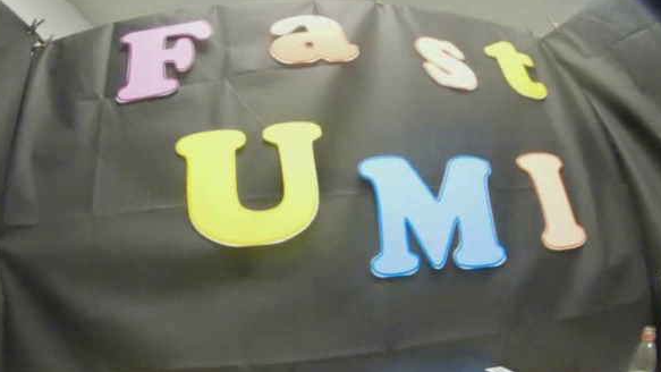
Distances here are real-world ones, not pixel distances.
Euclidean the point at 397,322–the point at 259,269:
0.357 meters.
Euclidean the point at 379,127–the point at 53,294:
0.975 meters.
Euclidean the point at 7,352–the point at 452,61:
1.687 meters.
